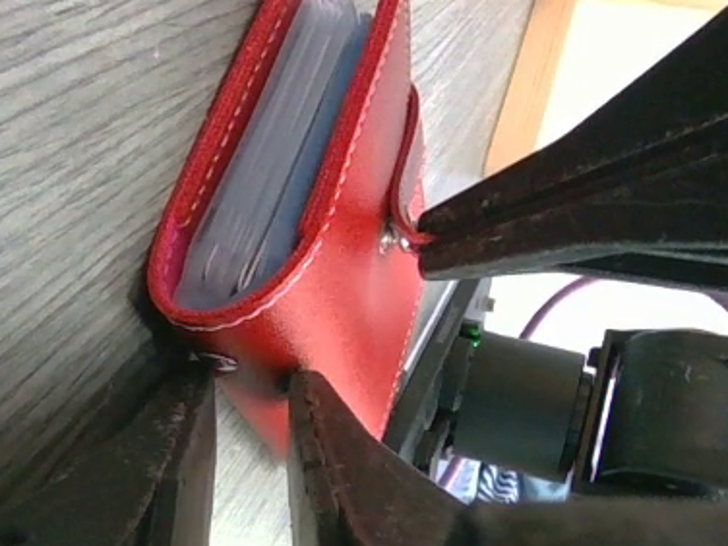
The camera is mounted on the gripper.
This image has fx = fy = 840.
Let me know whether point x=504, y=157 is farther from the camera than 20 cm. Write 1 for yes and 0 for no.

1

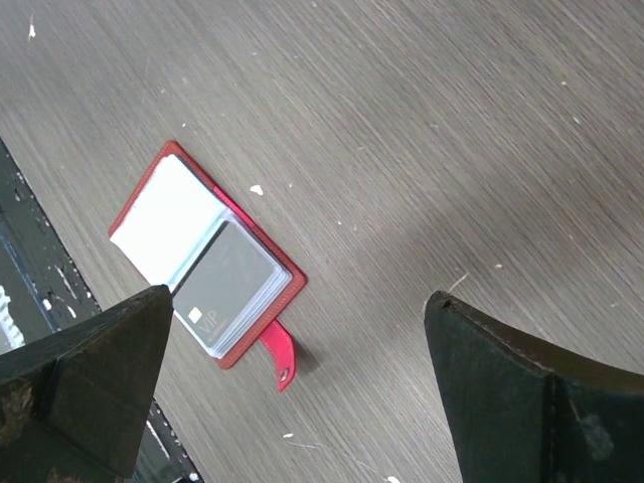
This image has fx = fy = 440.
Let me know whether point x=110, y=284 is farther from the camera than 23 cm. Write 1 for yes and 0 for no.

1

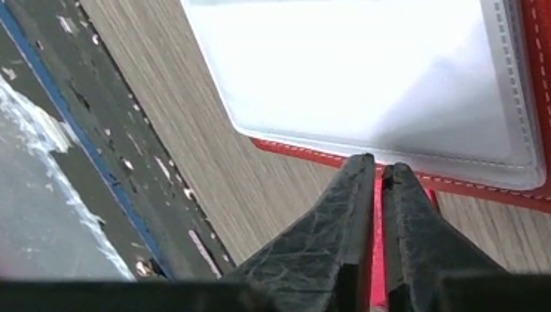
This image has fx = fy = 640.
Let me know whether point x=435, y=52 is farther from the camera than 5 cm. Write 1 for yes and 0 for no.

1

